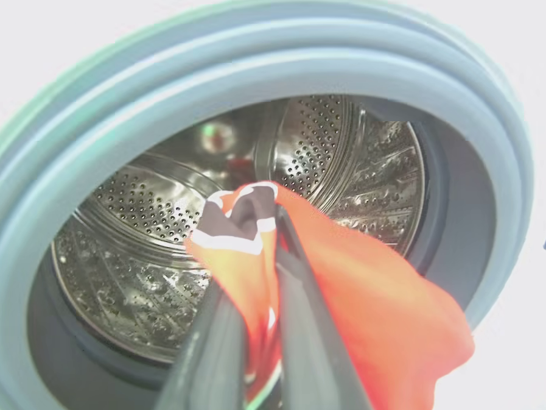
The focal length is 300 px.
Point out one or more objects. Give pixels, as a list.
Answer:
- red cloth [368,301]

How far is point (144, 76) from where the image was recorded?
96 mm

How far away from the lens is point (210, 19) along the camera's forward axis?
9.4 centimetres

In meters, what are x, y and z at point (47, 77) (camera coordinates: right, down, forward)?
(-0.073, -0.041, 0.093)

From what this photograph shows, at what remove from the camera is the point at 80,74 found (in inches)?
3.69

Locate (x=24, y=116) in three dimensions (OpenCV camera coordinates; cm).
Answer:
(-8.2, -2.9, 9.5)

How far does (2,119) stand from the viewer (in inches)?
3.81

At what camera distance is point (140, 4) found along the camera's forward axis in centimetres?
8.9

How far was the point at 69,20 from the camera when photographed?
87 millimetres

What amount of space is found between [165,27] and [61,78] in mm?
38

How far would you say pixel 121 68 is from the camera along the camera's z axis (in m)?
0.095

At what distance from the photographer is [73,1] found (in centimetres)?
8.5
